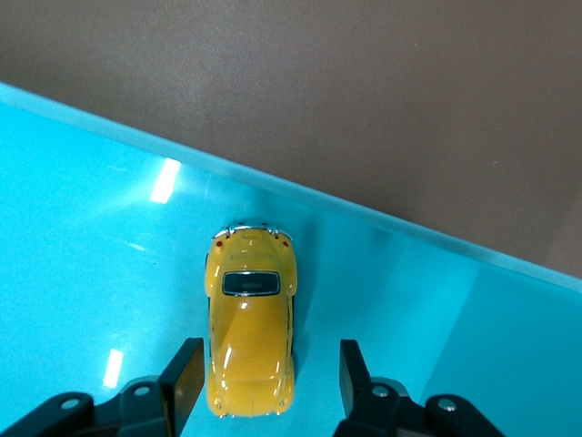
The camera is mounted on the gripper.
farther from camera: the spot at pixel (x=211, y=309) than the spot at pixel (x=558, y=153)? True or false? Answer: false
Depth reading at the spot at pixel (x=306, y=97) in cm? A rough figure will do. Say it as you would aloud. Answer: eighteen centimetres
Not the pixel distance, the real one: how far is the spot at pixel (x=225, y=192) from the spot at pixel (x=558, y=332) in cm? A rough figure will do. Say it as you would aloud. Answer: seventeen centimetres
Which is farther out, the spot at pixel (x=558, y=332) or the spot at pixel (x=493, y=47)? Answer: the spot at pixel (x=493, y=47)
